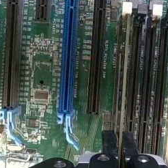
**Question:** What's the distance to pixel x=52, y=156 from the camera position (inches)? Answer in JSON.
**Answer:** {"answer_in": 8.1}

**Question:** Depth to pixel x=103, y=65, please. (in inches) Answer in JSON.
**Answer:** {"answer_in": 7.7}

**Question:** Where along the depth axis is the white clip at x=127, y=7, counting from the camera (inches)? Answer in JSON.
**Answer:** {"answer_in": 6.8}

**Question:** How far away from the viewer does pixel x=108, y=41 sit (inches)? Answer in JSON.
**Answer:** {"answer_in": 7.6}

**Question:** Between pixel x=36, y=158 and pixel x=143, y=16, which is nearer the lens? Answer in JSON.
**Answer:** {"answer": "pixel x=143, y=16"}

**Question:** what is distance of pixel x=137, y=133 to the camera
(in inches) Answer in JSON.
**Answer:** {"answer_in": 7.9}

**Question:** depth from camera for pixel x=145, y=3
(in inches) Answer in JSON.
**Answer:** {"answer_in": 7.5}

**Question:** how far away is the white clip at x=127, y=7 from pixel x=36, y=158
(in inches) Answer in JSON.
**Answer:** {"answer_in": 5.1}

